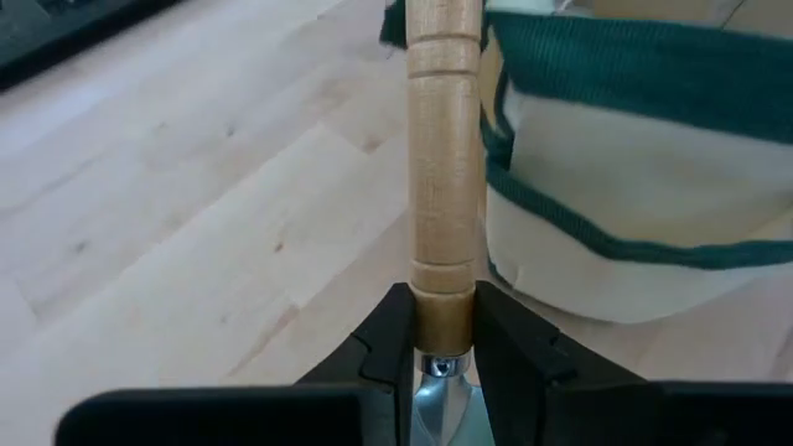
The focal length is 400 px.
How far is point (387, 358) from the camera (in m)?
0.07
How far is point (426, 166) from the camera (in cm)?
9.1
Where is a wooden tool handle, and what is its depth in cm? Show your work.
Pixel: (444, 20)
Opposite edges: (410, 177), (477, 177)
Apparent size = 477 - 410 = 67 px
Real size ≈ 1.5 cm
Distance from the camera = focal length * real size / apparent size = 400 * 1.5 / 67 = 9.0 cm
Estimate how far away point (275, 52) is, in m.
0.32
